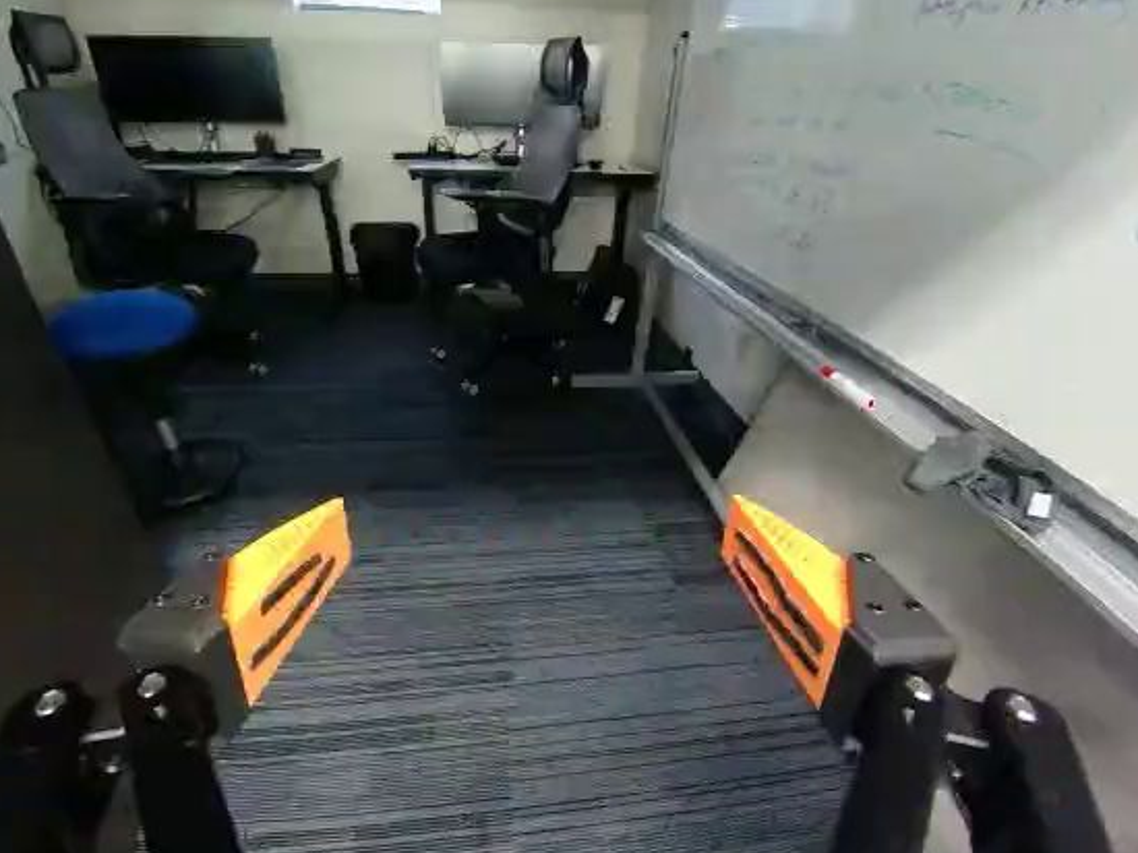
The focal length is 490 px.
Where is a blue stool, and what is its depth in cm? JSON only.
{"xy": [125, 338], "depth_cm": 113.0}
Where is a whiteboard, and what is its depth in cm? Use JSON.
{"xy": [919, 139], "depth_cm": 70.4}
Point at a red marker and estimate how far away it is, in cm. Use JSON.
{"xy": [847, 388], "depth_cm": 79.3}
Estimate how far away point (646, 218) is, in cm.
263.3
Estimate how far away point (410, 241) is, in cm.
286.4
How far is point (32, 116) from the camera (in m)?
1.538
